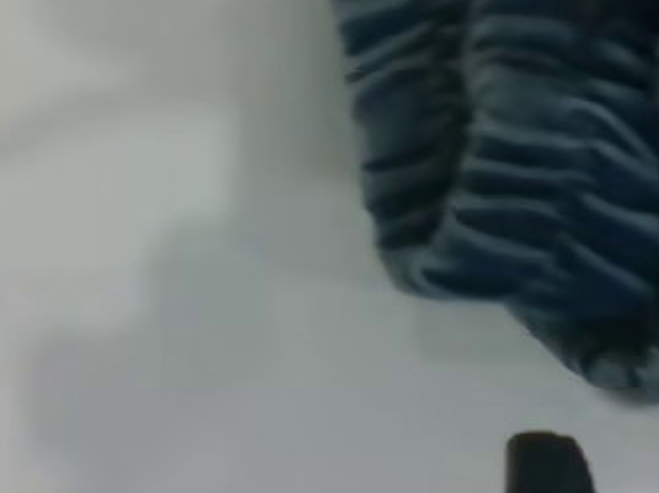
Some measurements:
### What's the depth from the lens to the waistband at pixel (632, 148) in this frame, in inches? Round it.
8 in from the camera.

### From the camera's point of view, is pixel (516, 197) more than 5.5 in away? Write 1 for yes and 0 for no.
1

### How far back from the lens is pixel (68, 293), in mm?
Approximately 235 mm.

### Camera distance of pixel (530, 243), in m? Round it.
0.21 m from the camera.

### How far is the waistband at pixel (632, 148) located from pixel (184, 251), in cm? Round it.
My estimate is 9 cm.

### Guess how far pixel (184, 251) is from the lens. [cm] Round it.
The depth is 24 cm.

